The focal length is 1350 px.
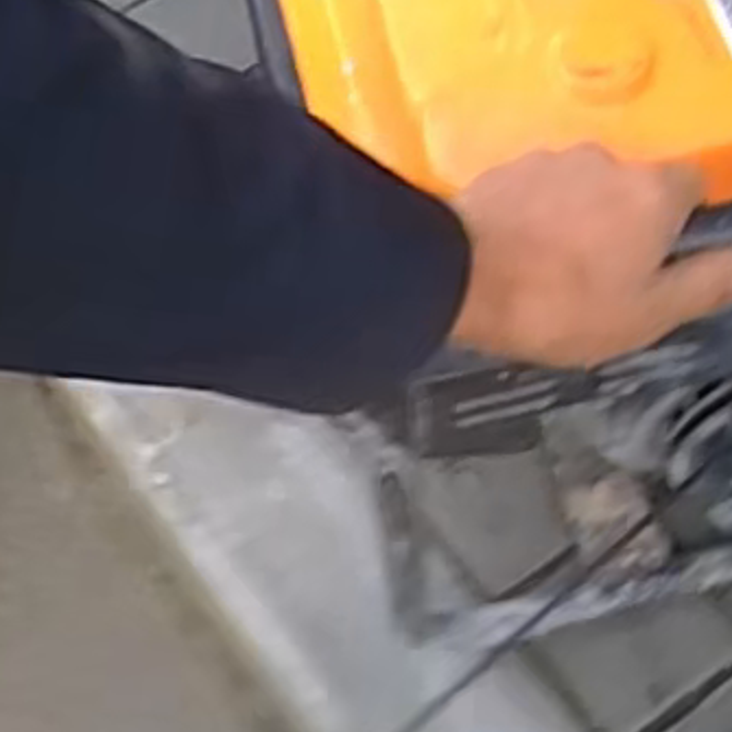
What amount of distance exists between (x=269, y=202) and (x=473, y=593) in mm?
619

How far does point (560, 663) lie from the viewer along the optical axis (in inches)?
36.52

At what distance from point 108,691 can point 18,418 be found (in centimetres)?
27.0

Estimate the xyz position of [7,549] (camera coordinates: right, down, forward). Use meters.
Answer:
(-0.303, 0.156, 1.174)

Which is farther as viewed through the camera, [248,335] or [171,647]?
[171,647]

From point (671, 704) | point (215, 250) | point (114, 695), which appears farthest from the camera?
point (114, 695)

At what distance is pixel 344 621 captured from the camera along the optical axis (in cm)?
94.8

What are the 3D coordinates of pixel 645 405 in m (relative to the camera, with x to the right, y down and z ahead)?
(0.164, 0.023, 0.781)

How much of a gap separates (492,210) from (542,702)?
51.9 cm

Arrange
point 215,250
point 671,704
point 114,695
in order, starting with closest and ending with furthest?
point 215,250, point 671,704, point 114,695

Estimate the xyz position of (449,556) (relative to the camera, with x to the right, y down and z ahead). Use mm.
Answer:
(61, 138, 982)

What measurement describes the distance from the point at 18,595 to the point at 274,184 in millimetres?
865

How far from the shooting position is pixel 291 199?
373mm

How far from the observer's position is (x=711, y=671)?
35.76 inches

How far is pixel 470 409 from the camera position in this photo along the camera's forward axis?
616mm

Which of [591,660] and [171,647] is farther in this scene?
[171,647]

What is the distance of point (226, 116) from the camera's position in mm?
353

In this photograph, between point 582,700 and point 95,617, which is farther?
point 95,617

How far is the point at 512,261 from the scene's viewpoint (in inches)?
18.24

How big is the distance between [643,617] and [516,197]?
511 millimetres

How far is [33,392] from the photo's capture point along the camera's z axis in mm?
1244

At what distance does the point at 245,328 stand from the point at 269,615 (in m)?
0.607

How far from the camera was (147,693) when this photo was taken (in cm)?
110.6
